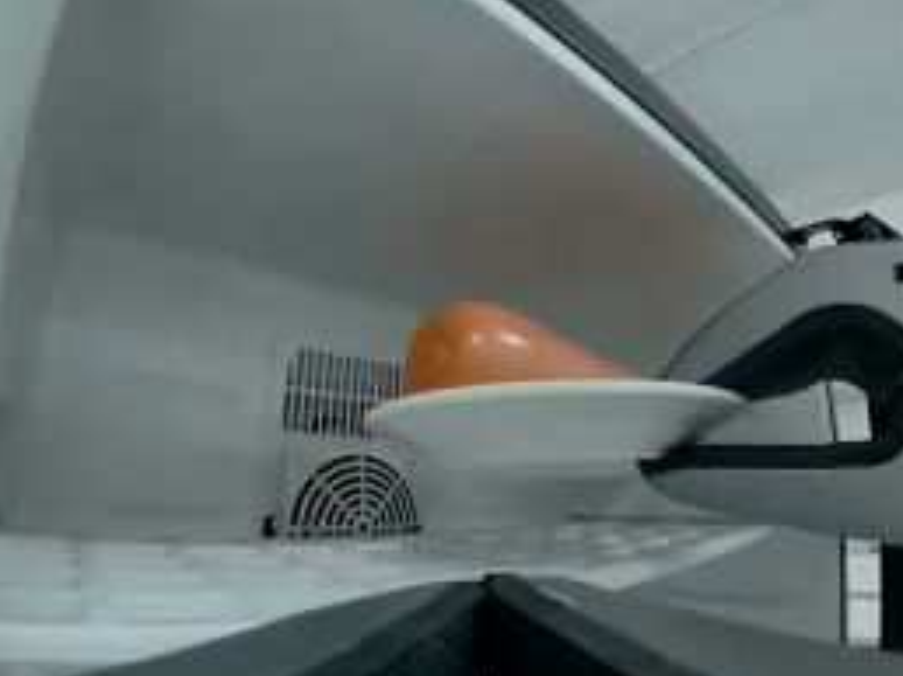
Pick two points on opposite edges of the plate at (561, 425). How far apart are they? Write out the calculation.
Actual span ~ 10.4 cm
Edge pixels: (376, 434), (708, 424)
Span in the image = sqrt((708 - 376)**2 + (434 - 424)**2) = 332 px
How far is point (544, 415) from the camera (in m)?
0.14
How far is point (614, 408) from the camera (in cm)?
14.1
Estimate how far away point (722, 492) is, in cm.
15.4
